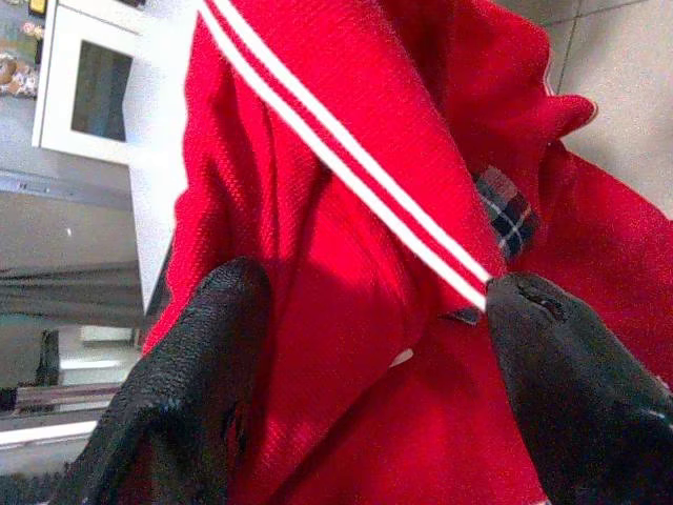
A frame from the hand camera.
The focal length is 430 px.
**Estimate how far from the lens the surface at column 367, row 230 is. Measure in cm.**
11.4 centimetres.

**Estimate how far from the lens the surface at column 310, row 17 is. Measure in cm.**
8.9 centimetres.

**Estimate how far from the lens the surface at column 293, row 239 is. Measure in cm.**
11.0 centimetres.

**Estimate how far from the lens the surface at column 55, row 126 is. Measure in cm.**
102.4 centimetres.

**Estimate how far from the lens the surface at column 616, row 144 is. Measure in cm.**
81.5 centimetres.

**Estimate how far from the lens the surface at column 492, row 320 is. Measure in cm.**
9.6 centimetres.

